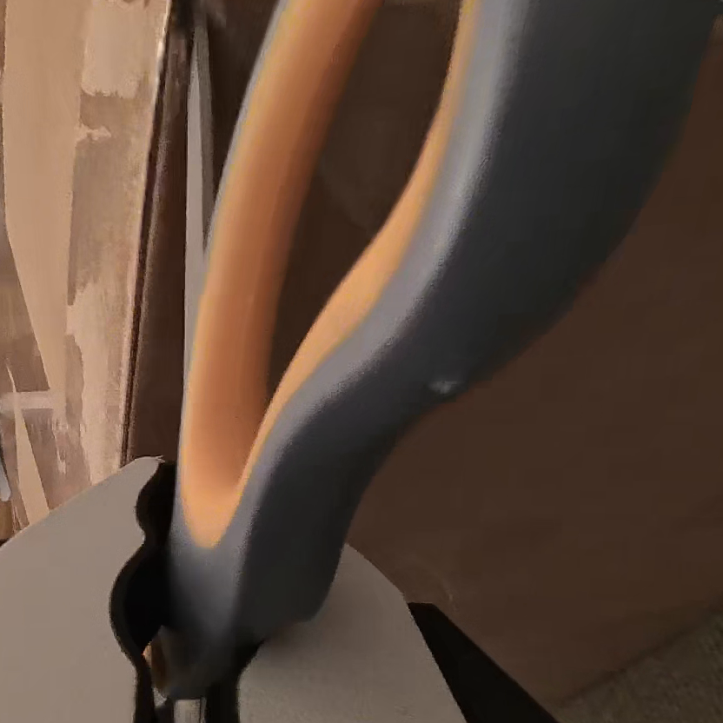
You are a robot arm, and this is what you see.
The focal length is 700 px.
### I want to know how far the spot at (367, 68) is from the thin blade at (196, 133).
approximately 2.6 cm

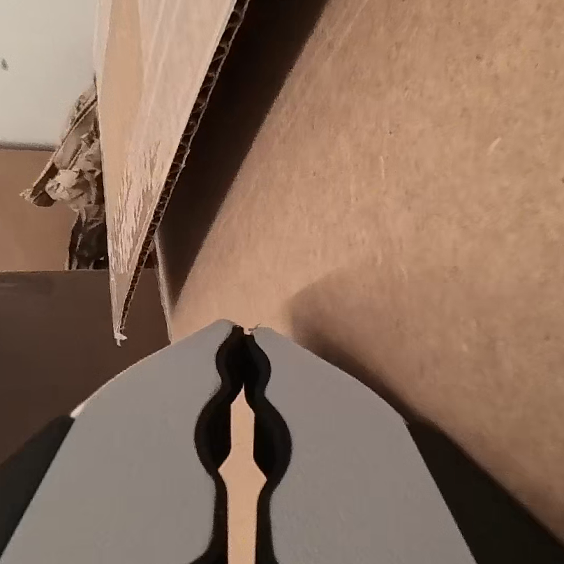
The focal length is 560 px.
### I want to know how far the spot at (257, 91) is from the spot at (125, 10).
approximately 11.0 cm

